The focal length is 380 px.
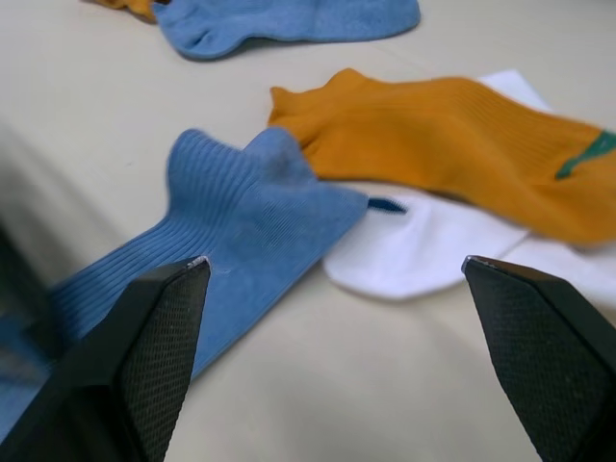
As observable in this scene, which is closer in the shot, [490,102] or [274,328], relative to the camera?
[274,328]

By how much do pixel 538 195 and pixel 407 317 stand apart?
0.097m

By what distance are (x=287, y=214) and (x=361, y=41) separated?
0.723ft

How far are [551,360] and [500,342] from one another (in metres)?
0.019

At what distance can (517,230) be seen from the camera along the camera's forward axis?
0.194m

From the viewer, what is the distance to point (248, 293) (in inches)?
6.88

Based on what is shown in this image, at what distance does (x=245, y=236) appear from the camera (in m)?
0.184

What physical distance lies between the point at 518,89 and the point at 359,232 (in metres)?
0.190

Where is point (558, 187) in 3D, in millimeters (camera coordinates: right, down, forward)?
(132, -22, 196)

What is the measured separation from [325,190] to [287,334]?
2.89 inches

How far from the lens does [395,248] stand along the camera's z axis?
0.191 meters

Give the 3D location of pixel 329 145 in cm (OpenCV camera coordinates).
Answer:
(1.3, -5.1, 22.9)

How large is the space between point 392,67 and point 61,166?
0.825 ft

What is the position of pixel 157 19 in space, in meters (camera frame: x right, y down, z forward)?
(-0.128, -0.179, 0.319)

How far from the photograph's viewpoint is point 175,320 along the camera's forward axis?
0.252 feet

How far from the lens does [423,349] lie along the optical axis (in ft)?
0.560

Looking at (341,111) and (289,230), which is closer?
(289,230)

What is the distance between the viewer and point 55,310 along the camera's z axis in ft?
0.542

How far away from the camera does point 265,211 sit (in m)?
0.183

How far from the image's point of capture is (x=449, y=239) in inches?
7.54
